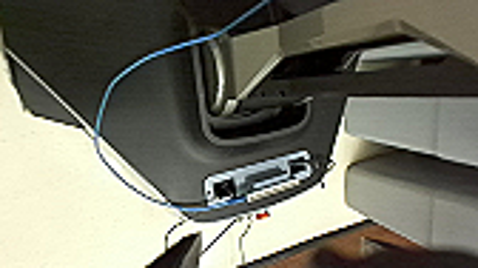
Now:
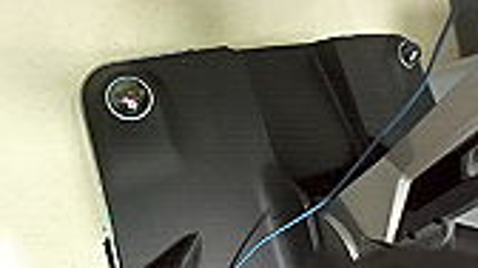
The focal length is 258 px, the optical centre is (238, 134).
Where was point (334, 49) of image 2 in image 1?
out of view
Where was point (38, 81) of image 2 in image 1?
out of view
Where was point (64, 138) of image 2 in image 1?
out of view
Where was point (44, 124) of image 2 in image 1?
out of view
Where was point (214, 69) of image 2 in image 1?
out of view
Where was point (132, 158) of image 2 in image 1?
out of view
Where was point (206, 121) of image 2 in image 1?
out of view
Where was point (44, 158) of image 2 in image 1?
out of view
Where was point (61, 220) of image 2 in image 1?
out of view
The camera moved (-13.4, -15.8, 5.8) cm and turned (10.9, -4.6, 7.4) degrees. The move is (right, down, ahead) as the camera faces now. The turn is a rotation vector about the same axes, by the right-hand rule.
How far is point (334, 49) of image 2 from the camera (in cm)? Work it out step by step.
In image 1: out of view, so can't triangulate
Depth by eye ≈ 48.4 cm
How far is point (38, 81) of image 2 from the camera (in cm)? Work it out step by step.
In image 1: out of view, so can't triangulate
Depth by eye ≈ 54.5 cm
